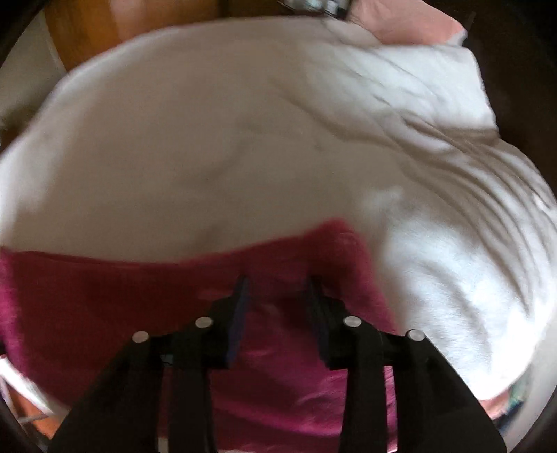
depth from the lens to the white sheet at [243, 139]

The white sheet at [243, 139] sits about 25cm away.

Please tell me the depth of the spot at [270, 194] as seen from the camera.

Somewhere near 20cm.

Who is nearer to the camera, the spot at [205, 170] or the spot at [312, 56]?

Going with the spot at [205, 170].

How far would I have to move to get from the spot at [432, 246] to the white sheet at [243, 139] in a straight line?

Best guess: 24cm.

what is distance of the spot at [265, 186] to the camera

Estimated at 21cm.

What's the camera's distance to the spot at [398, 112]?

Depth: 29cm.

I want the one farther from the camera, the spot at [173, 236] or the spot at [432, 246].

The spot at [173, 236] is further.

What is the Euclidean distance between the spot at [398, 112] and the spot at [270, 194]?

It's about 29cm.

